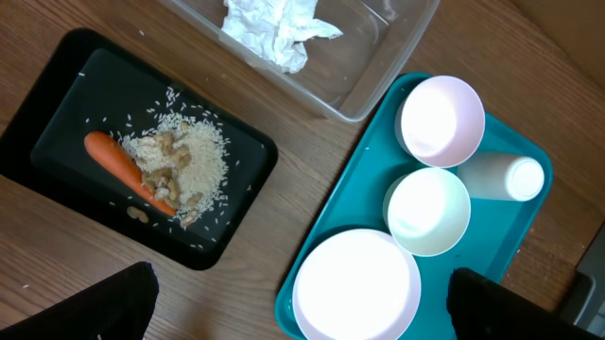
<question>Pushed sideways the short way to the frame's border, which border does the black tray at [72, 99] hit, left or right?</question>
<answer>left</answer>
<question>To keep a napkin apart from the black tray at [72, 99], which side of the photo, left or right, should it be placed on?</question>
<answer>right</answer>
